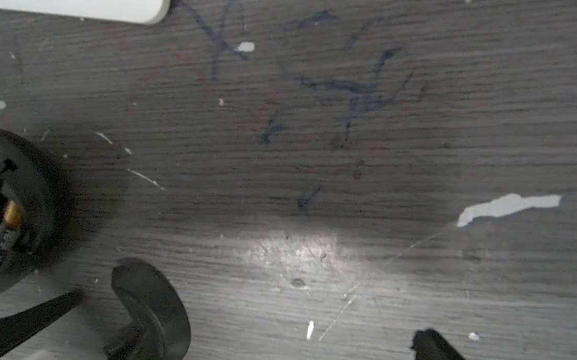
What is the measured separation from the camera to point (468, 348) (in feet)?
0.471

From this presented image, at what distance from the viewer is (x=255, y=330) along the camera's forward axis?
16.7cm

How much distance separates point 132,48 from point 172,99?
0.027 meters

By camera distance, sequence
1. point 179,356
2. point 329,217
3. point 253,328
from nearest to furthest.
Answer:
1. point 179,356
2. point 329,217
3. point 253,328

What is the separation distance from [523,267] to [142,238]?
6.38 inches

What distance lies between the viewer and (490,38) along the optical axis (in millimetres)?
115

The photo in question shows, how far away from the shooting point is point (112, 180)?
0.167 m

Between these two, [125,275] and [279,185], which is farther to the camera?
[125,275]

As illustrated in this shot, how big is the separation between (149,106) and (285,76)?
64 mm

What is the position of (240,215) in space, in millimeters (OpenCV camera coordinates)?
(-21, 14, 155)

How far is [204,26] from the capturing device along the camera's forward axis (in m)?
0.138

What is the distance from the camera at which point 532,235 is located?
12.7cm

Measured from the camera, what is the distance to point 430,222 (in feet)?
0.444

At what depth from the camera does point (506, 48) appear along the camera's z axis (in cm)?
11.5

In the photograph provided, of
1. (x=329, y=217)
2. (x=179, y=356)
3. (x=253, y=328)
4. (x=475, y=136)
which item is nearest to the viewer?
(x=179, y=356)

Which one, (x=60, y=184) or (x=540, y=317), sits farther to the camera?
(x=60, y=184)

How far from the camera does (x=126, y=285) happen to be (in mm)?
178

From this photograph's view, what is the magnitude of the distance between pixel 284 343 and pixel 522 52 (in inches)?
5.70

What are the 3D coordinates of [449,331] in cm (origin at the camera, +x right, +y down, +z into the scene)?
(6.4, 5.6, 14.4)

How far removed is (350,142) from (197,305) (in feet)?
0.338

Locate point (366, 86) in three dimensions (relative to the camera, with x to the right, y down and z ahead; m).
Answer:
(0.029, -0.033, 0.129)

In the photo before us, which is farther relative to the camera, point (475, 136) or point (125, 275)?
point (125, 275)
